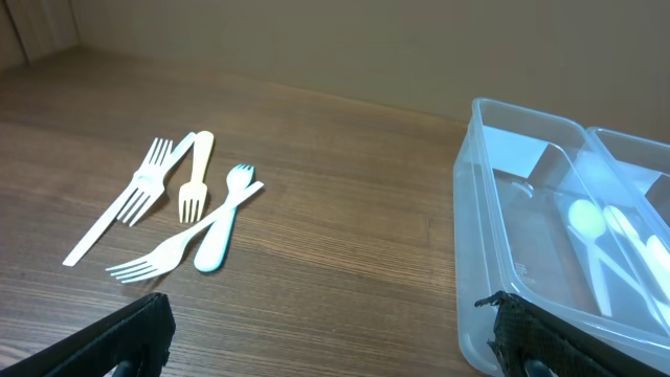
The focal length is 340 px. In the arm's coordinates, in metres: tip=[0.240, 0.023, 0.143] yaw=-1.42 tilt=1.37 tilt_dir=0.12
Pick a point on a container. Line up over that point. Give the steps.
Container: at (492, 209)
Spot straight below the gripper: below the picture
Gap right in the picture ≈ 0.126 m
Gap up in the picture ≈ 0.134 m
Picture right, in the arm's axes = (cos(yaw), sin(yaw)) = (cos(-1.42), sin(-1.42)) = (0.150, -0.989)
Picture up, in the arm's axes = (-sin(yaw), cos(yaw)) = (0.989, 0.150)
Move = gap right · picture right + gap up · picture up = 0.126 · (0.150, -0.989) + 0.134 · (0.989, 0.150) = (0.151, -0.105) m
Goal = tip + move = (0.240, 0.023) + (0.151, -0.105) = (0.391, -0.082) m
Distance to move = √(0.151² + (-0.105)²) = 0.184 m
Lined up before moving (within 0.02 m)? 0.184 ≥ 0.02, so no
